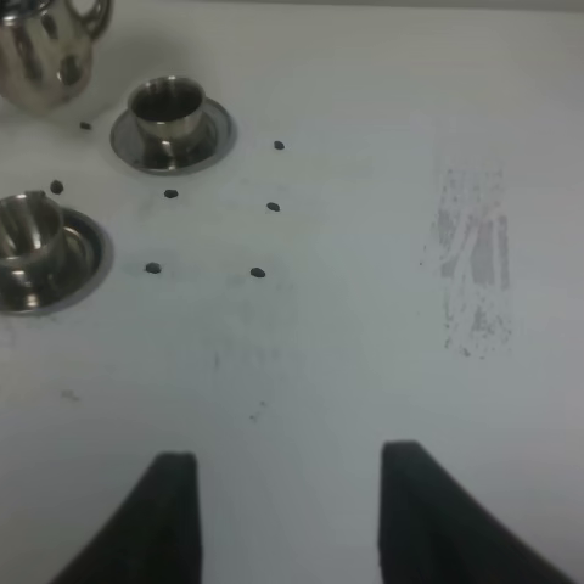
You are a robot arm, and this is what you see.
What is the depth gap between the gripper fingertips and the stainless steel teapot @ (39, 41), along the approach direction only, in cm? 37.1 centimeters or so.
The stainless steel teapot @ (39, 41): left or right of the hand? I'd say left.
